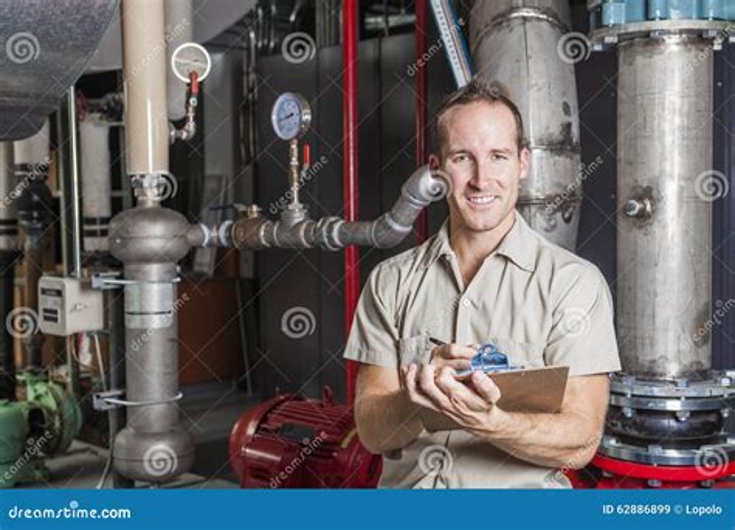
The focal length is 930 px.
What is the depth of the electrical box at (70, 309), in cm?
325.2
